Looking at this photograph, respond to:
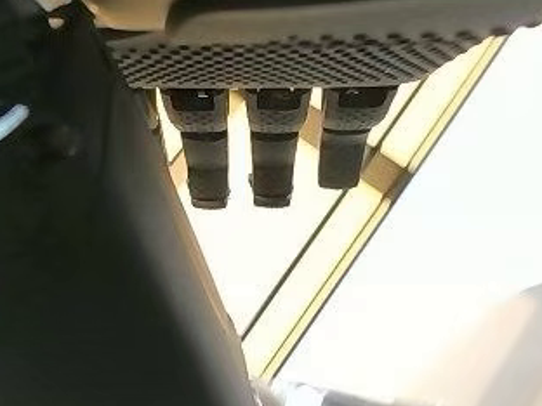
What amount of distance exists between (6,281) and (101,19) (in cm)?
2.7

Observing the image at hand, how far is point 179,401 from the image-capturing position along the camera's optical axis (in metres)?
0.057

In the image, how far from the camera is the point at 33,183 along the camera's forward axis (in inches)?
1.76

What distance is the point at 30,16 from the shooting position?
4.6cm

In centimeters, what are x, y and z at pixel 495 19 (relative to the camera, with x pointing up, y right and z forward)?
(1.9, 2.3, 6.2)

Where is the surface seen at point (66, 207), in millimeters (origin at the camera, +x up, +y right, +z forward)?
(0, -18, 46)

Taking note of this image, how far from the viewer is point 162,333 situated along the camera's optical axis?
0.054 meters

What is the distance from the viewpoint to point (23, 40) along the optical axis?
4.5 cm

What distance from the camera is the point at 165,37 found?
0.059 metres

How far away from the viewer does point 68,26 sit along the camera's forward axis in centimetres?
4.9

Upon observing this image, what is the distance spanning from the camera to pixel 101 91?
0.050 meters

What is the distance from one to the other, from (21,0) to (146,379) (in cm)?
3.7

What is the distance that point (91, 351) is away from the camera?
0.051 m

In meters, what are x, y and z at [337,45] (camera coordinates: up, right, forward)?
(0.018, 0.008, 0.067)
